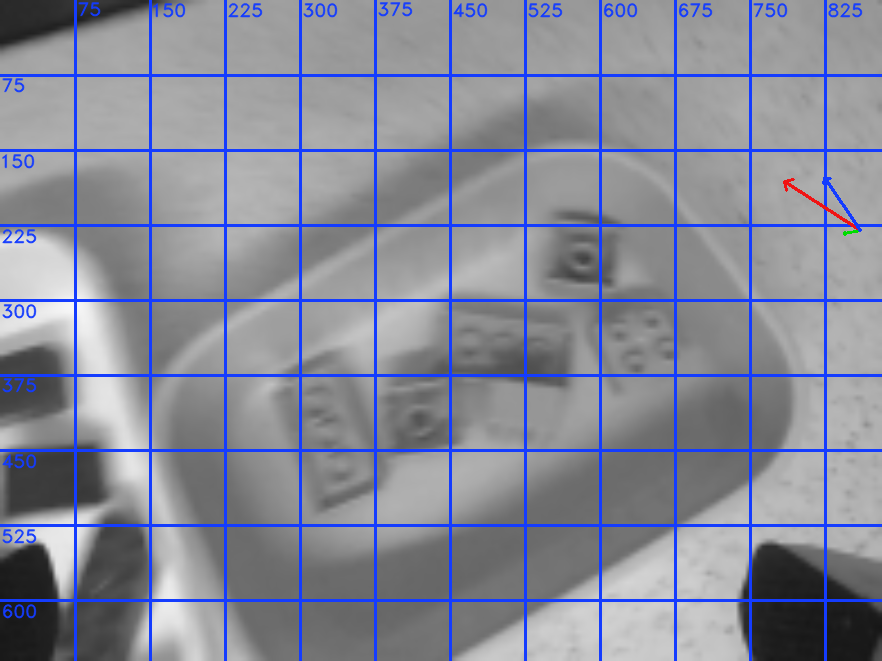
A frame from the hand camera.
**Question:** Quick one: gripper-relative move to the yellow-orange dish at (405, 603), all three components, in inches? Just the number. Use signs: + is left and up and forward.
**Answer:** [-0.2, -7.2, 6.3]

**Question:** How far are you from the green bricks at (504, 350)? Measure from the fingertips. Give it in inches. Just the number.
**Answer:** 9.7

